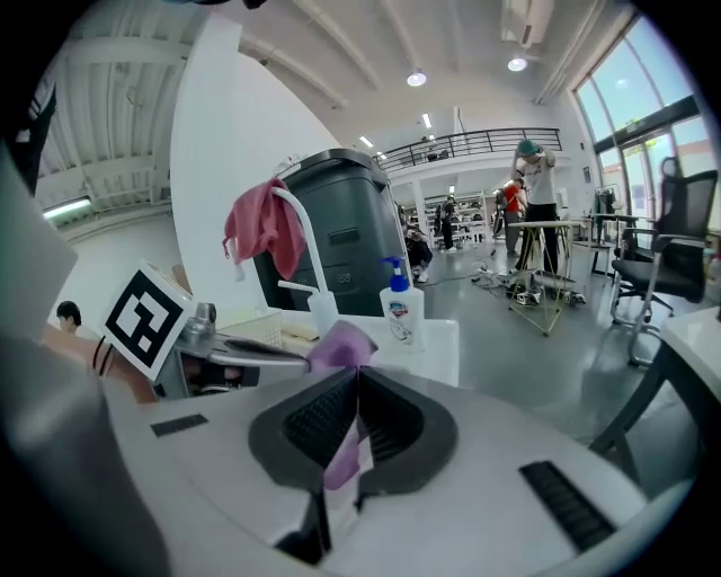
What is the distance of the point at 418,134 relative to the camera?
3.90 metres

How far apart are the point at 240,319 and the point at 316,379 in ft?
1.88

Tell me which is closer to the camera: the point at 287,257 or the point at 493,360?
the point at 287,257

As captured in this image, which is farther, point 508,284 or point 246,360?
point 508,284

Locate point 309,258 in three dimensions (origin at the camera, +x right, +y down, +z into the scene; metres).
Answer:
(-0.228, -0.115, 0.709)

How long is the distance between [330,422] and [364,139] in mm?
6475

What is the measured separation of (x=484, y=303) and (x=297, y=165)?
1636 mm

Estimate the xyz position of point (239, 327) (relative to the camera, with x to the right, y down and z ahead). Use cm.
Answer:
(-25.6, 8.8, 30.4)

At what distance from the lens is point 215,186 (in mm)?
473

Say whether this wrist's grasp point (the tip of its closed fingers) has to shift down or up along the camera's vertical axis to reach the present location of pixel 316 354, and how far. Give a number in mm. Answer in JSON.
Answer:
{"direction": "down", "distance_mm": 25}

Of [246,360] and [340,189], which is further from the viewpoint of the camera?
[340,189]

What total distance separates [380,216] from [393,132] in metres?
5.65

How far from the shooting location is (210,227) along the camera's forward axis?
0.48 m

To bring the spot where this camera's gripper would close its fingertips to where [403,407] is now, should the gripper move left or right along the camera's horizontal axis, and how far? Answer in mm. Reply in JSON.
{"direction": "right", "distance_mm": 25}

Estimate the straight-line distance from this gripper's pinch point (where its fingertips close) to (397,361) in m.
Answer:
0.20

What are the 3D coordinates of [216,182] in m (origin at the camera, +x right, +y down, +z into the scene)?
(-0.559, -0.398, 0.473)

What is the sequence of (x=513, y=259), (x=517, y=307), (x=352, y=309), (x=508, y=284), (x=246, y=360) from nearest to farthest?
(x=246, y=360) → (x=352, y=309) → (x=517, y=307) → (x=508, y=284) → (x=513, y=259)

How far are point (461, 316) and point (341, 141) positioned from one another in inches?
246.29

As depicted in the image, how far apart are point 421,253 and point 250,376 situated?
2220mm

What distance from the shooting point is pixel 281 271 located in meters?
0.33

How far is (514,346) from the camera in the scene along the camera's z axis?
766mm

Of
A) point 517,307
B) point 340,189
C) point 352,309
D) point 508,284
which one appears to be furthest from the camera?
point 508,284

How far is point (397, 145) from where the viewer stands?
4.36 metres

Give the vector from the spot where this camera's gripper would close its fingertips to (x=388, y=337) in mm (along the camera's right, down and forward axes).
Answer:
(61, 55, 233)

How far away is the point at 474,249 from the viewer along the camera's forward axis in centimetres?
346.7

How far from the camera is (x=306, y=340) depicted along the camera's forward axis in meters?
0.39

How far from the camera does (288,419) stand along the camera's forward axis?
0.05 meters
